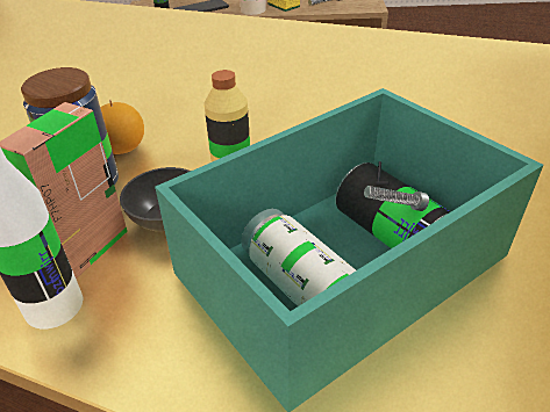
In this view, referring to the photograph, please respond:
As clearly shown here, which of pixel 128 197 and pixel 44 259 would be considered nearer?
pixel 44 259

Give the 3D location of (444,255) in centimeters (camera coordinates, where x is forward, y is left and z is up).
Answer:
(45.1, -14.8, -4.4)

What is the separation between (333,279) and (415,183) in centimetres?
21.9

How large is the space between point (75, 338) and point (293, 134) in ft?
0.990

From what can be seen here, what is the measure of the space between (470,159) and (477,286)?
0.130m

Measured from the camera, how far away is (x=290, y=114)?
2.626 ft

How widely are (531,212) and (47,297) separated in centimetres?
54.2

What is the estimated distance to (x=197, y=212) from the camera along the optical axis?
507 millimetres

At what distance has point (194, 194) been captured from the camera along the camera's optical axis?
1.614ft

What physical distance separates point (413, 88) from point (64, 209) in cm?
59.9

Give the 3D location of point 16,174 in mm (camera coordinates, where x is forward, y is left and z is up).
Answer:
(409, 214, 26)

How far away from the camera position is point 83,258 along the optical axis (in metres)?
0.541

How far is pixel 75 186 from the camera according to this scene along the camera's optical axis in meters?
0.499

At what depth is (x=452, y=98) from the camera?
826 millimetres

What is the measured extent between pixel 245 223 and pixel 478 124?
1.348 feet

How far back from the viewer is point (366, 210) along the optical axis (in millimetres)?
547

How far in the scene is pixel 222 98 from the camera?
2.082ft

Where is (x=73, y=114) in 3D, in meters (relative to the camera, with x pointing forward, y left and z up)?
(0.485, 0.196, 0.090)

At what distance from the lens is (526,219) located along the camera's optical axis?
1.975 feet
